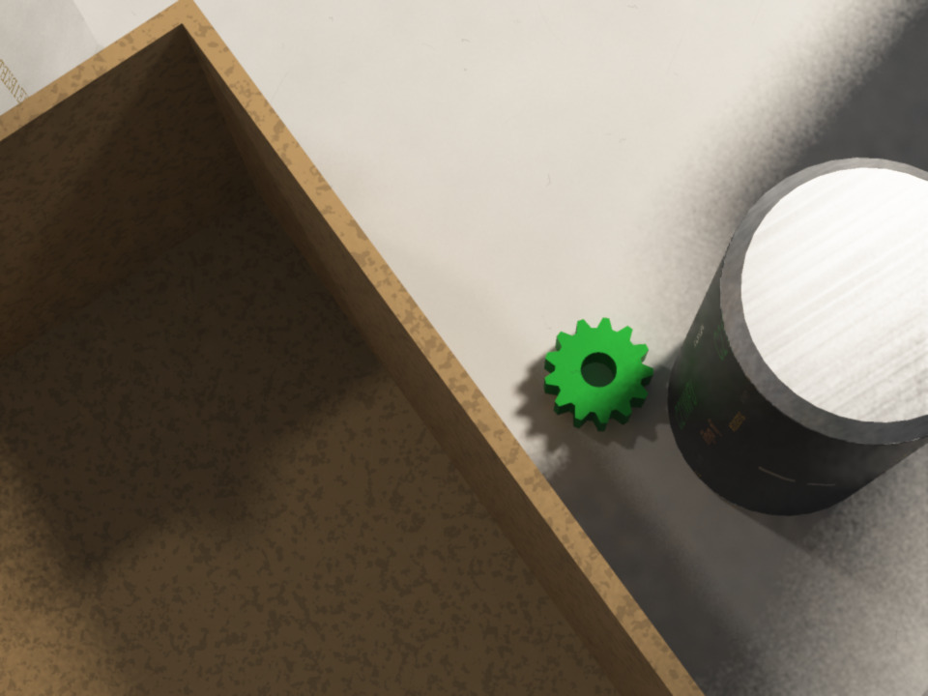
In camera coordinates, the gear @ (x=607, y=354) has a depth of 45 cm.
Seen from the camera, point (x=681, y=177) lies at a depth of 48 cm.
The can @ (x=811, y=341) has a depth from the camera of 34 cm.
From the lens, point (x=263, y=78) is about 49 cm away.
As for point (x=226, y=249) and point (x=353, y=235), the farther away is point (x=226, y=249).
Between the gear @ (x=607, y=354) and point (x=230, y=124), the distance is 13 cm.
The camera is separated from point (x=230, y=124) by 42 cm.
